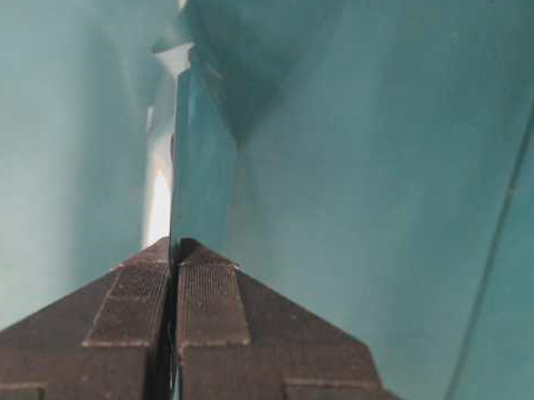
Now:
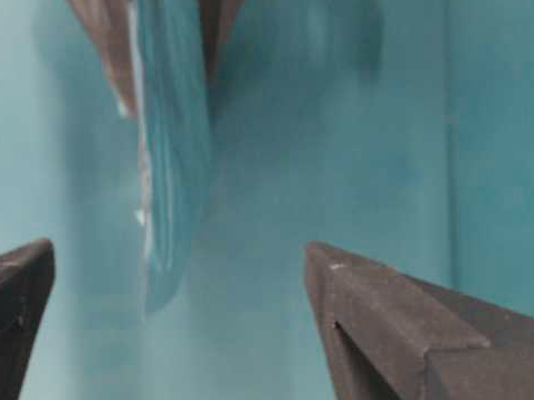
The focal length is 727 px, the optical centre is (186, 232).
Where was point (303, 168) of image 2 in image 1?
[315, 214]
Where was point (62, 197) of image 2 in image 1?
[46, 201]
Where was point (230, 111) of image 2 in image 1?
[248, 143]
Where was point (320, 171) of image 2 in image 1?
[332, 220]
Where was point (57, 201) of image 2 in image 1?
[40, 204]
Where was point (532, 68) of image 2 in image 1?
out of view
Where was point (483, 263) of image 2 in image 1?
[476, 331]
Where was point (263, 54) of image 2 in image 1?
[299, 86]
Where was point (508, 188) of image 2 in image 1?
[528, 267]
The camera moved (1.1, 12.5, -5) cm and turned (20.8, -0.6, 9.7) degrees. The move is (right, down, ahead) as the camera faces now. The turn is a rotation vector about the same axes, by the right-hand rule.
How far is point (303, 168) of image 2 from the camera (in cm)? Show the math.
Same point in image 1: (315, 214)
Lens distortion: small
Without the rotation = (315, 214) rotated by (-20.8, 0.6, -9.7) degrees = (348, 462)
Disparity in y = 462 - 168 = 294 px
Pixels from centre = 462 - 232 = 230 px
Depth = (focal length × move down - pixels from centre × move ahead) / disparity = (727 × 12.5 - 230 × (-5)) / 294 = (9087.5 - (-1150)) / 294 = 10237.5 / 294 = 34.8 cm
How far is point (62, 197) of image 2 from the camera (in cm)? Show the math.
Same point in image 1: (46, 201)
Lens distortion: small
Without the rotation = (46, 201) rotated by (-20.8, 0.6, -9.7) degrees = (66, 497)
Disparity in y = 497 - 197 = 300 px
Pixels from centre = 497 - 232 = 265 px
Depth = (focal length × move down - pixels from centre × move ahead) / disparity = (727 × 12.5 - 265 × (-5)) / 300 = (9087.5 - (-1325)) / 300 = 10412.5 / 300 = 34.7 cm
